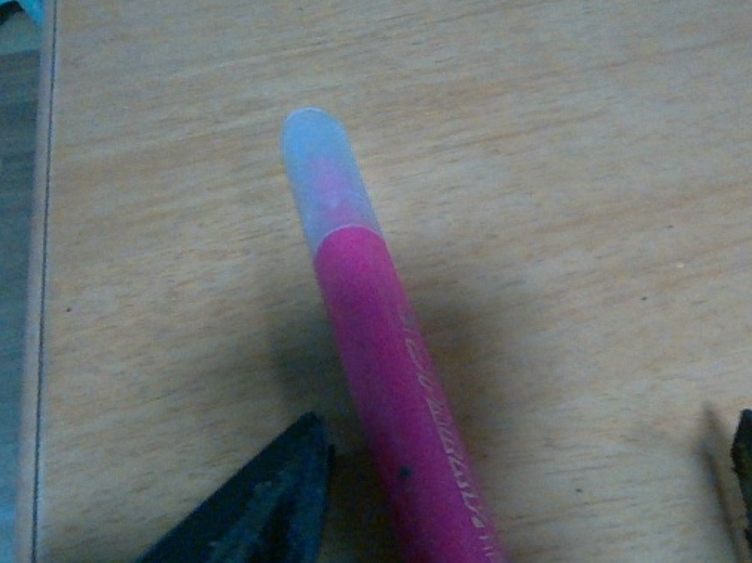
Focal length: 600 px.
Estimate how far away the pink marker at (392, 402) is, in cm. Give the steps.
True size ≈ 1.5 cm
Edges: (358, 416), (440, 385)
Size in the image = √((440 - 358)² + (416 - 385)²) = 88 px
Depth = focal length · true size / size in the image = 600 · 1.5 / 88 = 10.2 cm
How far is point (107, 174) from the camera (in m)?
0.144
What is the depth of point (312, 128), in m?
0.135
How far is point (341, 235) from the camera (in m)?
0.118
